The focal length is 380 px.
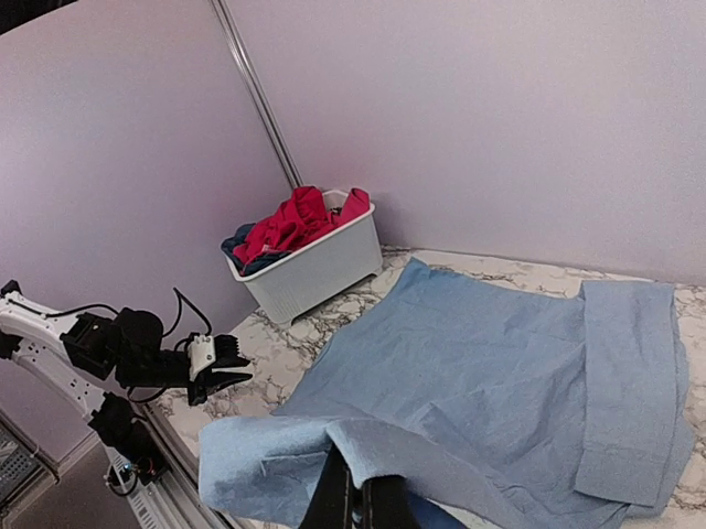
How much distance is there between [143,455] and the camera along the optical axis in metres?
0.619

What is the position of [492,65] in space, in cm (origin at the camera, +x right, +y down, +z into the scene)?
(25.7, -34.0, 56.4)

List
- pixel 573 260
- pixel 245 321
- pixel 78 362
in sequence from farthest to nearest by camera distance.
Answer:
pixel 245 321 > pixel 573 260 > pixel 78 362

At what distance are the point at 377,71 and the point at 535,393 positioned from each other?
673mm

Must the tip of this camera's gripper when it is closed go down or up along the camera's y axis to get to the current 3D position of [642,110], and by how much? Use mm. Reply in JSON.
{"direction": "up", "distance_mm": 286}

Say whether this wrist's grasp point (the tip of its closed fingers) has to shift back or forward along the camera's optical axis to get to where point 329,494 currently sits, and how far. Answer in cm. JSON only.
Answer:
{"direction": "back", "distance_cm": 2.7}

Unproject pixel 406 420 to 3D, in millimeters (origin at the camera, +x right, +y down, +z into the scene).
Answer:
(95, 240, 538)

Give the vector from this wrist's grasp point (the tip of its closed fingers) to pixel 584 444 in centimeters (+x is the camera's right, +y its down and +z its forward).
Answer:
(31.0, 18.5, 29.2)

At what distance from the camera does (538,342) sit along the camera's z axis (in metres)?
0.561

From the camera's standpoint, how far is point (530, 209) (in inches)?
26.83

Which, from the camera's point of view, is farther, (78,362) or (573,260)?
(573,260)

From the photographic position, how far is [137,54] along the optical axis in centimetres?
74.2

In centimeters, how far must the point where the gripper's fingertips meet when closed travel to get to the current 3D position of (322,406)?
56.6

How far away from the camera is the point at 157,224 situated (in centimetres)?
85.0

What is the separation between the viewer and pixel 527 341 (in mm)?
574

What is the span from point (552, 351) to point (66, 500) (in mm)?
1016

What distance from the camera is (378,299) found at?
2.736 ft

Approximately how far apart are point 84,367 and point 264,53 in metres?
0.856

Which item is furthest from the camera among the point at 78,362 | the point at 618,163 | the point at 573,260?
the point at 573,260

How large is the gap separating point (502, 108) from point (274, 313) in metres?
0.629

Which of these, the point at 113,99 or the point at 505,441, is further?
the point at 113,99

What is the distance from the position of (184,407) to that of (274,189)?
65.3cm

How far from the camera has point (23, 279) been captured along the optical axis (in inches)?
24.44

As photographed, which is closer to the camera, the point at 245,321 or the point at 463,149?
the point at 463,149

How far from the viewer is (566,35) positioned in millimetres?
447

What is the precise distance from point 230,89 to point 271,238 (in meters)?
0.465

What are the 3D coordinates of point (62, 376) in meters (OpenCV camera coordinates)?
(-0.503, 0.204, 0.529)
